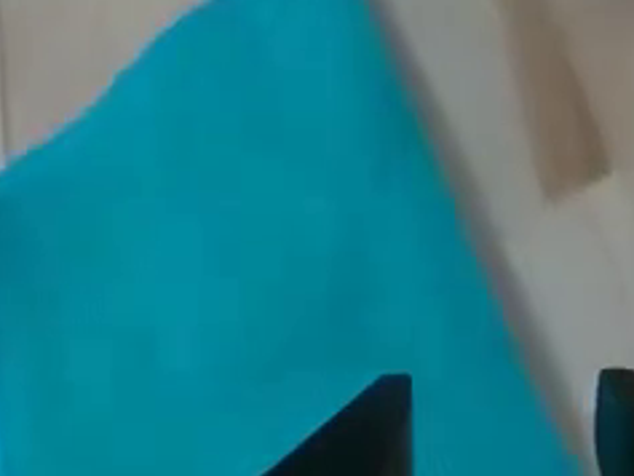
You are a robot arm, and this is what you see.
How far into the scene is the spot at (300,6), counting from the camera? About 8.7 in.
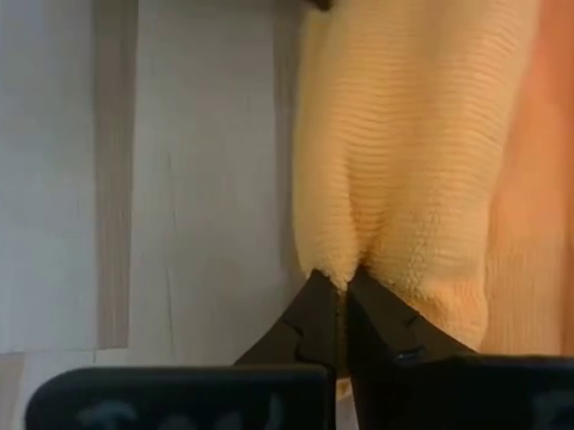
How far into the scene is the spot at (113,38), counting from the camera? About 4.4 in.
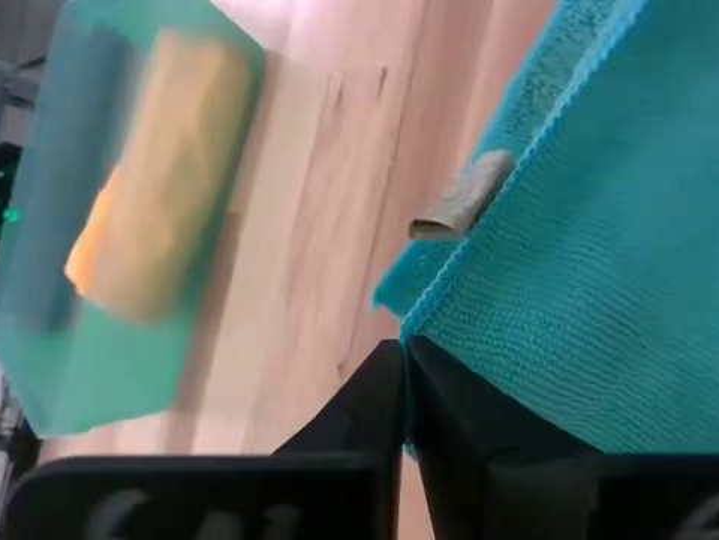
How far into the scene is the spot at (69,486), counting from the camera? About 1.4 in.
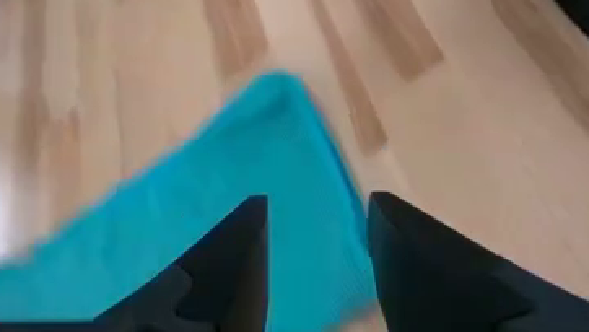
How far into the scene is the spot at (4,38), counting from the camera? About 21.4 in.
